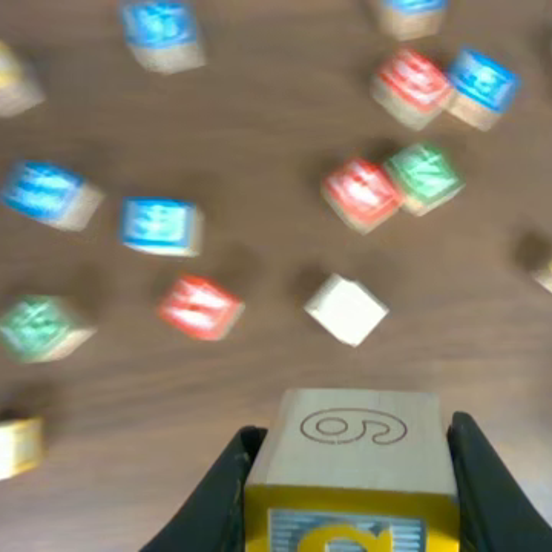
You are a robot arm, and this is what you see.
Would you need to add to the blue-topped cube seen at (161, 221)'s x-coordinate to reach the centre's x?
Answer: Yes.
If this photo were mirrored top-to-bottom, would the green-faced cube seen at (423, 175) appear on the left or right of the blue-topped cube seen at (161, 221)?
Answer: Right.
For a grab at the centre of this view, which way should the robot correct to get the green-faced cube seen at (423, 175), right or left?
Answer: Right.
